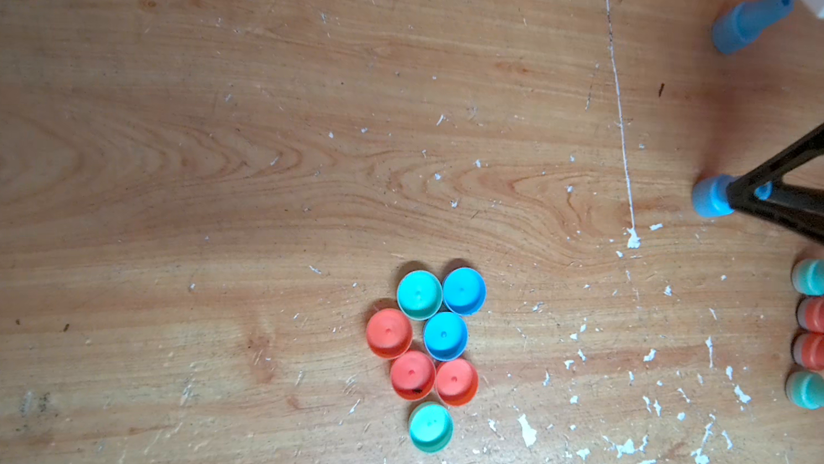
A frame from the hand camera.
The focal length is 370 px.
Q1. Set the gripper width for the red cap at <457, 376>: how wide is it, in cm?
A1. 2.6cm

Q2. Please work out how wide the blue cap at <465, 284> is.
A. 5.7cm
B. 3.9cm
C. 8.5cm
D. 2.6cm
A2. D

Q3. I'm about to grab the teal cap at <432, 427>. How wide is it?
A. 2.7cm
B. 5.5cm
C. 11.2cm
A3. A

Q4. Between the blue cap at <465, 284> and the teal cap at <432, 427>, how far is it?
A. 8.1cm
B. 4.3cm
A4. A

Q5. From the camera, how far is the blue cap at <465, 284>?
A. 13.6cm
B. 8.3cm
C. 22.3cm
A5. C

